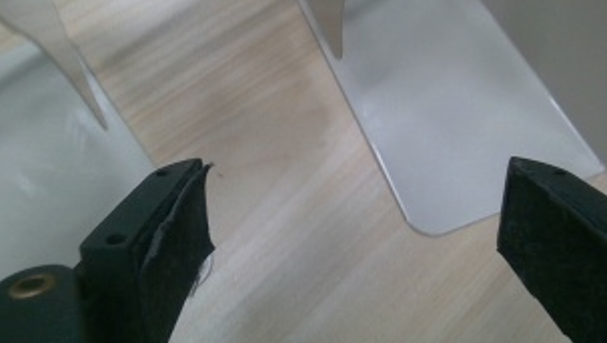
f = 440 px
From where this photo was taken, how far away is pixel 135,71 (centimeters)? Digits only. 18.9
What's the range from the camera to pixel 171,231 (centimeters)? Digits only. 7.9
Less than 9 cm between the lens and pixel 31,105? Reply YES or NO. NO
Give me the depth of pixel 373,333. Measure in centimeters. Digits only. 14.6
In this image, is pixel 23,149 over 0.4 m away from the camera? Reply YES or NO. NO
